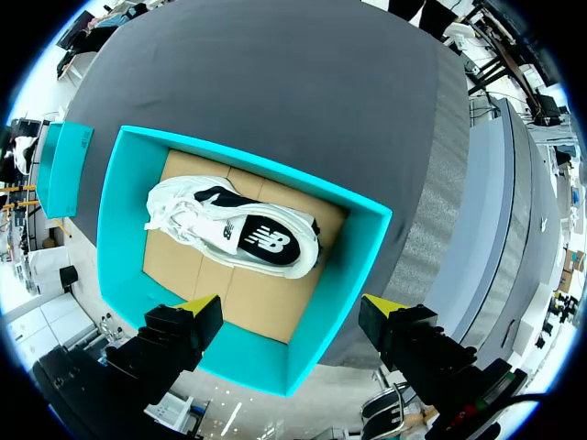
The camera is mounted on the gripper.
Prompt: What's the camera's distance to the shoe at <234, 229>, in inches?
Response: 8.8

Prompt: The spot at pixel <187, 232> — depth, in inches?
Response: 8.7

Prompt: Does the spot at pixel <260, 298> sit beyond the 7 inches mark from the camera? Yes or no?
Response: yes

